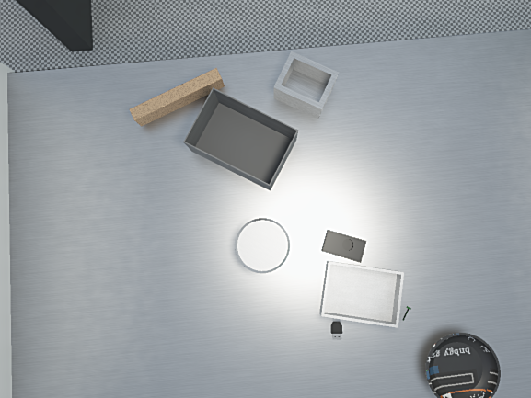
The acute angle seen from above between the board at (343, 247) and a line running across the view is 16 degrees.
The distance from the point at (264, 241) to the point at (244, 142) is 168 millimeters.
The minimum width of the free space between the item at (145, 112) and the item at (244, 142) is 19 millimeters.
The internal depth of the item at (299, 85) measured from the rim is 49 millimeters.
